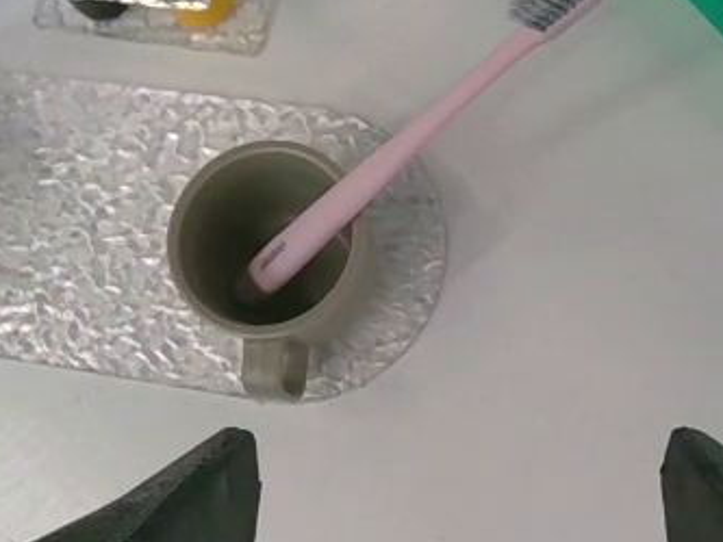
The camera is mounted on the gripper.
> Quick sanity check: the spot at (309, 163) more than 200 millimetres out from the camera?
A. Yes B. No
A
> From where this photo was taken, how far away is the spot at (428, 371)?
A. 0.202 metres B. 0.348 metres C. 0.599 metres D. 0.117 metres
B
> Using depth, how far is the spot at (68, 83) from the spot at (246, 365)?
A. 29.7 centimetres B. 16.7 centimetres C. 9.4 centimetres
B
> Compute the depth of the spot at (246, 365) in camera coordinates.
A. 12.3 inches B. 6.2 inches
A
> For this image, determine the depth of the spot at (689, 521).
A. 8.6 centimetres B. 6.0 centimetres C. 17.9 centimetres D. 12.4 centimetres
D
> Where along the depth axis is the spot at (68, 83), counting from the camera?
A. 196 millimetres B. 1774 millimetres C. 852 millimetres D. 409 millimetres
D
